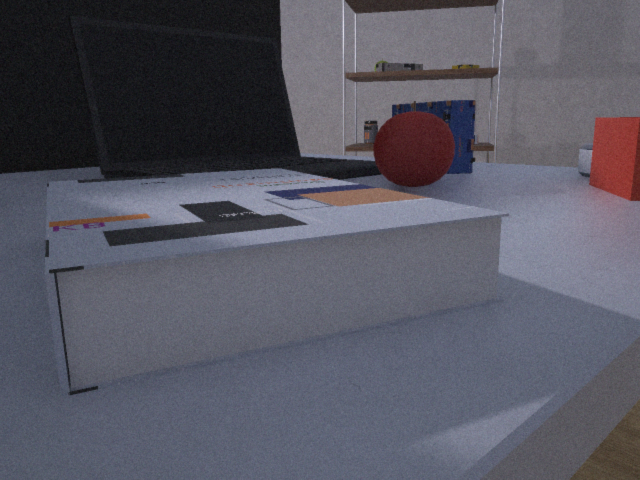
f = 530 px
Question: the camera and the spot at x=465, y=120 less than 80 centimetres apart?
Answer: yes

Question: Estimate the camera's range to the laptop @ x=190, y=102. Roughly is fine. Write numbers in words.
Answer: seventy centimetres

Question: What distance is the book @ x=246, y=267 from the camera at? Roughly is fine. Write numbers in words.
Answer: fifteen centimetres

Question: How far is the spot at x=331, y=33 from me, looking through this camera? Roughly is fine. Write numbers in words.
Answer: three hundred eighty-eight centimetres

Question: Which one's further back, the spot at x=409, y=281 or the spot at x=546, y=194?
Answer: the spot at x=546, y=194

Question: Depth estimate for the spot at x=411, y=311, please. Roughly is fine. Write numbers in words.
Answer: eighteen centimetres

